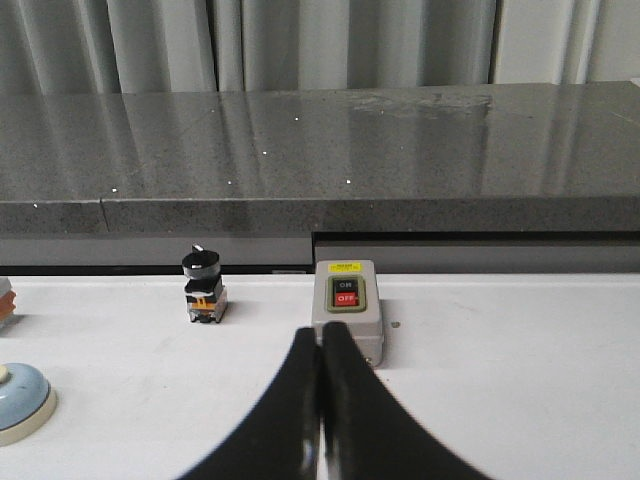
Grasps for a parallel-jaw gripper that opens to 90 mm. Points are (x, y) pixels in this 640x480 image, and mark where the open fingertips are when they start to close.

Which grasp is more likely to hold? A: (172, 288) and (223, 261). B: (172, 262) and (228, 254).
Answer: A

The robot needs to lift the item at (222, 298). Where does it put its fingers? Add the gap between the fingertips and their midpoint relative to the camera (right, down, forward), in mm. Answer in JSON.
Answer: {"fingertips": [[173, 281], [232, 271]], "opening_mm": 56, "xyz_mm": [-108, 46, 468]}

